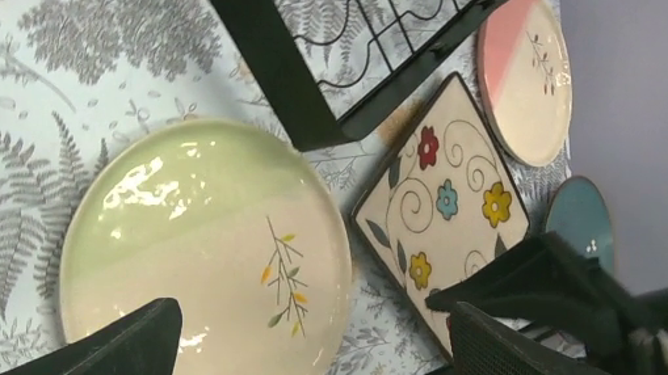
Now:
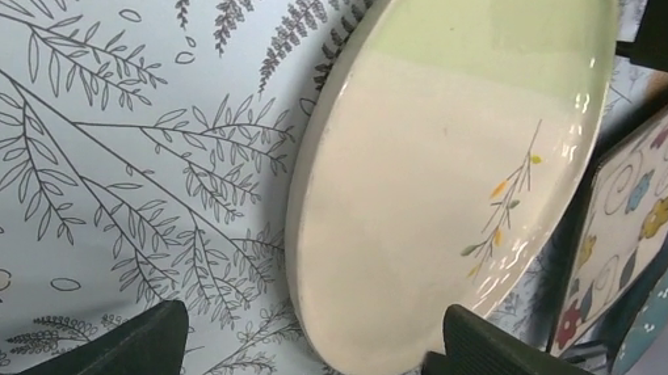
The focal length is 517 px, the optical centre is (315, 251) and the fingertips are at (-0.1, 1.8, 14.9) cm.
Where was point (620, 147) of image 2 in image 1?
[370, 190]
